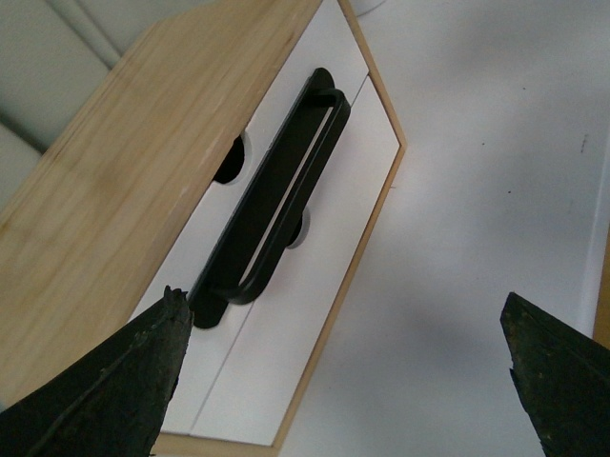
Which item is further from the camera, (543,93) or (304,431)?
(543,93)

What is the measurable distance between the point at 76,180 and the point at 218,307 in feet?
0.57

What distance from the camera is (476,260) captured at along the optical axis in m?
0.33

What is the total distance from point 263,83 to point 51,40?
272mm

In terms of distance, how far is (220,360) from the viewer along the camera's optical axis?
0.25m

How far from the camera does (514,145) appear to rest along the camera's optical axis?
1.209ft

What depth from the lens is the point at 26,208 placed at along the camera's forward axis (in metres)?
0.33

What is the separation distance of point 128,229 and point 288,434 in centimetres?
22.6

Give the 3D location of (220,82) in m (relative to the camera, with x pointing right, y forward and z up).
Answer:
(-0.057, 0.259, 0.104)

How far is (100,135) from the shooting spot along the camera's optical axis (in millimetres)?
332

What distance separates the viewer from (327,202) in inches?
12.68

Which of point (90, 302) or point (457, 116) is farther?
point (457, 116)

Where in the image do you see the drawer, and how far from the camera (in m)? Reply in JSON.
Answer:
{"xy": [291, 101], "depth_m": 0.264}

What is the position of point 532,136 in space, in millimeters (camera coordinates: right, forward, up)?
(220, 364, 94)

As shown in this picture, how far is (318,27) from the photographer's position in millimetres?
272

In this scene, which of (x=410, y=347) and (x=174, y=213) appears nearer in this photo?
(x=174, y=213)

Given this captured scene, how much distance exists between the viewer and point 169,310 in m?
0.09

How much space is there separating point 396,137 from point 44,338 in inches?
13.77
